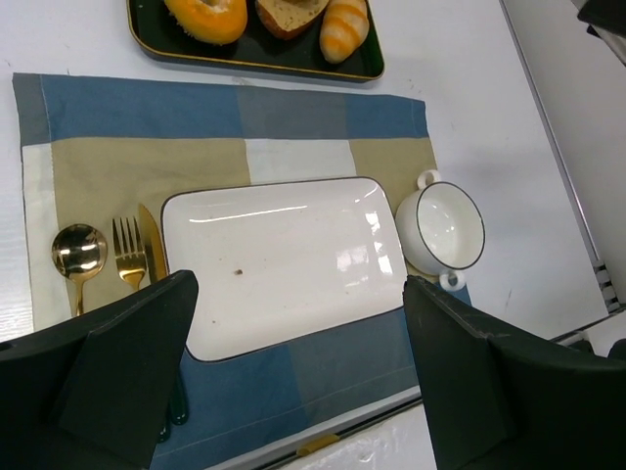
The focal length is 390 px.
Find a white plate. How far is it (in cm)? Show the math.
Position in the image: (291, 259)
Edges: (268, 185), (303, 335)
Size in pixels = √((303 - 268)² + (335 - 185)²) = 154 px
Actual size ≈ 15.4 cm
Depth = focal length × actual size / size in pixels = 390 × 15.4 / 154 = 39.0 cm
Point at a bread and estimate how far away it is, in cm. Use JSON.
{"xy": [346, 23], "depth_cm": 48.3}
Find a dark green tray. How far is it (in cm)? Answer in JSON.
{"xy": [257, 51], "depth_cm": 45.1}
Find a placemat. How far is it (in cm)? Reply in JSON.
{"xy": [111, 144], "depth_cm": 34.9}
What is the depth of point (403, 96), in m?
0.548
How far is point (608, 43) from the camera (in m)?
0.292
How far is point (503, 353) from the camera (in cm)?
7.9
